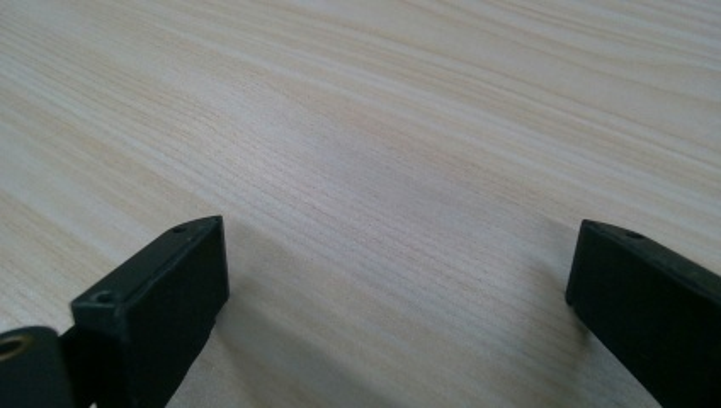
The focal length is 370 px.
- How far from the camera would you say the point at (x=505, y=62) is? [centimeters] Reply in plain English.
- From the lens, the point at (x=505, y=62) is about 13.9 cm away.
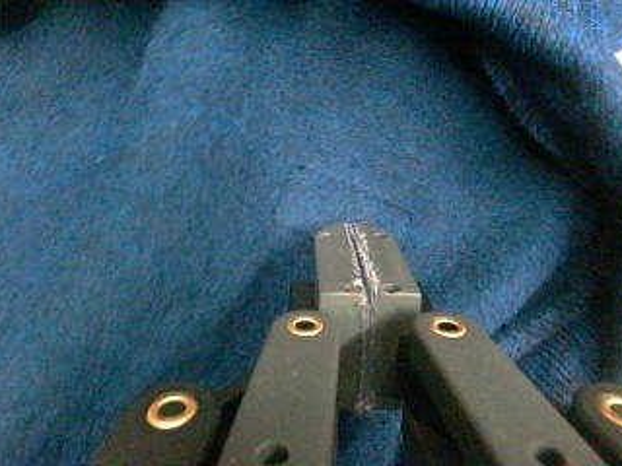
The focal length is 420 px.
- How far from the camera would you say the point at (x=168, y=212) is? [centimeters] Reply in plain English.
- From the lens, the point at (x=168, y=212) is about 14.0 cm away.
